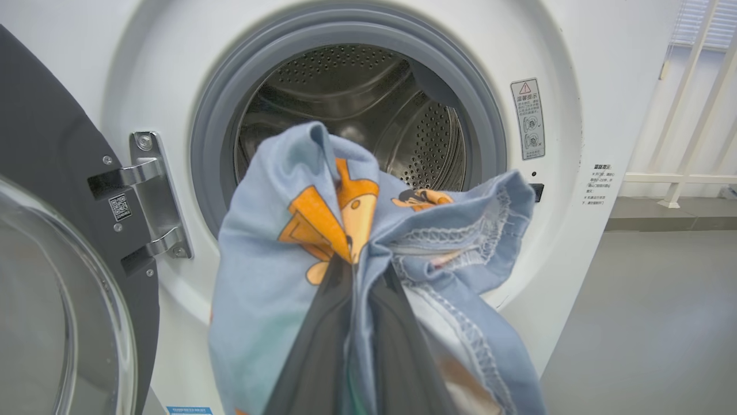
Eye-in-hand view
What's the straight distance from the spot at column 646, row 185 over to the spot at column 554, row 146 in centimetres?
144.3
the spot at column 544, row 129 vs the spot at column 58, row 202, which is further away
spot at column 544, row 129
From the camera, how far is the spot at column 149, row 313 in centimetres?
26.8
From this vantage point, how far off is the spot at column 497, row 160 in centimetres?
30.1
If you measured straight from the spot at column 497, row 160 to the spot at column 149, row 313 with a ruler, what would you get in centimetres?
38.0
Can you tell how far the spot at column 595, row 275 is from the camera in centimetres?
89.2
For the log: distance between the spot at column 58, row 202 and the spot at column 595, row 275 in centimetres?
121.0
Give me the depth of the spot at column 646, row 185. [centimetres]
124.8
